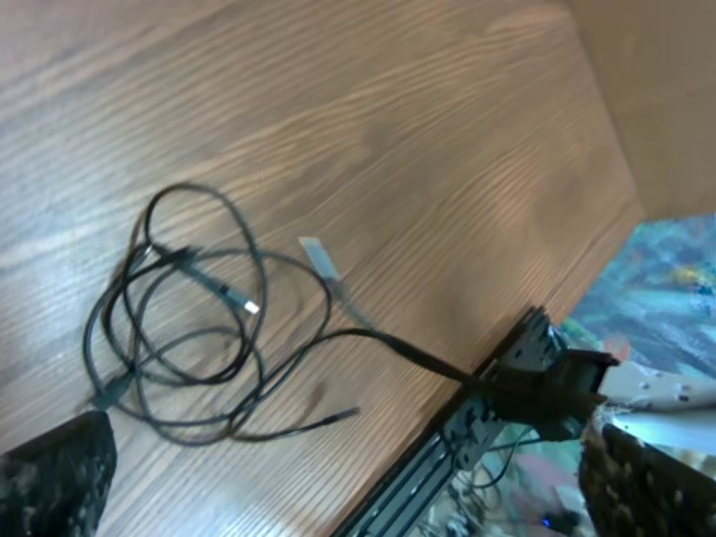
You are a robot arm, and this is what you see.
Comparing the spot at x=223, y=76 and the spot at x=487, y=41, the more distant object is the spot at x=487, y=41.
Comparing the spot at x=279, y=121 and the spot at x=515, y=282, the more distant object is the spot at x=515, y=282.
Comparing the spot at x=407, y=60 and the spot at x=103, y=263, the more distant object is the spot at x=407, y=60.
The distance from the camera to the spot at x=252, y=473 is 0.433 metres.
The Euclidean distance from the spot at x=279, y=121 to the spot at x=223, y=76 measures 0.066 metres.
